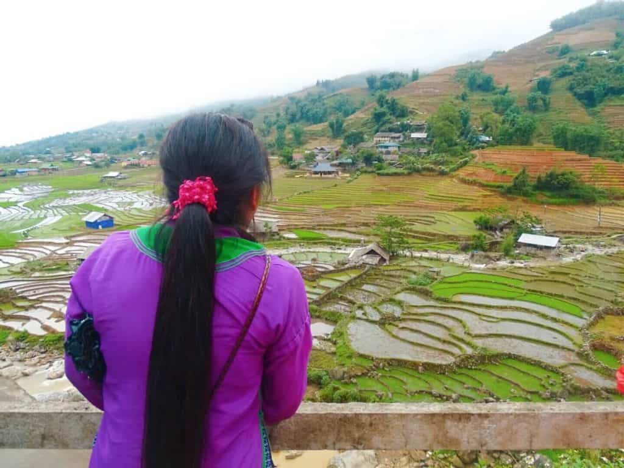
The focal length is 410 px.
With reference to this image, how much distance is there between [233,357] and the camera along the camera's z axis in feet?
4.24

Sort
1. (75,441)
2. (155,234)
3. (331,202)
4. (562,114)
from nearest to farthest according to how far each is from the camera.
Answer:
(155,234) → (75,441) → (331,202) → (562,114)

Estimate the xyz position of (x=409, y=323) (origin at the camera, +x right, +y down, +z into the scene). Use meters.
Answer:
(3.71, 3.41, 15.57)

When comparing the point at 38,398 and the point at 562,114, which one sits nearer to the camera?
the point at 38,398

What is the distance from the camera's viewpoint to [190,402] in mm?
1280

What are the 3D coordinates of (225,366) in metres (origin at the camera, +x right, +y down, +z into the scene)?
(-0.27, 0.42, 1.30)

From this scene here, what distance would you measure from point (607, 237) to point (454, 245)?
10.1 m

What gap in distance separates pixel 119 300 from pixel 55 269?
2860cm

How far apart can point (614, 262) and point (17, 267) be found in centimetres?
3503

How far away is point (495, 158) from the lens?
43.0 meters

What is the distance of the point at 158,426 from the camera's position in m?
1.30

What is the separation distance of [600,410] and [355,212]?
3203cm

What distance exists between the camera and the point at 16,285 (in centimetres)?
2303

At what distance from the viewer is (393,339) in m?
14.5

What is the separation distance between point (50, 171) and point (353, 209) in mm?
65707

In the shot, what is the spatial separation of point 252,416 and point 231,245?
61cm

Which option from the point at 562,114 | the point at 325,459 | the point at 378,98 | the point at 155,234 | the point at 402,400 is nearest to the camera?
the point at 155,234

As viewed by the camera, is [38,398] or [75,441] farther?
[38,398]

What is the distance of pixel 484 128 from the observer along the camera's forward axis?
55719 mm

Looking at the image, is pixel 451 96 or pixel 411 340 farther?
pixel 451 96

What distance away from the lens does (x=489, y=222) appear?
27.9 metres

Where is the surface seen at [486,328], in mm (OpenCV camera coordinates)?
(6305, 3400, 14805)

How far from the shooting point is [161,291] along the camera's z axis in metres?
1.24
